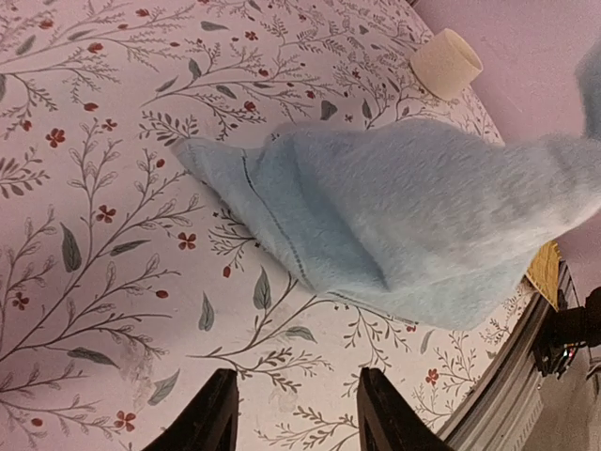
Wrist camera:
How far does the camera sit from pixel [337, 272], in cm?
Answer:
It's 22.8 cm away.
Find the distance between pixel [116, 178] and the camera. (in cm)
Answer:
That's 20.7 cm.
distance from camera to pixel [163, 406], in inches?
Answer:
It's 6.7 in away.
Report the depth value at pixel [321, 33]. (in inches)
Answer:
Estimated at 15.1 in.
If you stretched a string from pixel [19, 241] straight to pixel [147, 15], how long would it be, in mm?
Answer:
~257 mm
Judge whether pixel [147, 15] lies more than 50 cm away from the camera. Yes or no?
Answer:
No
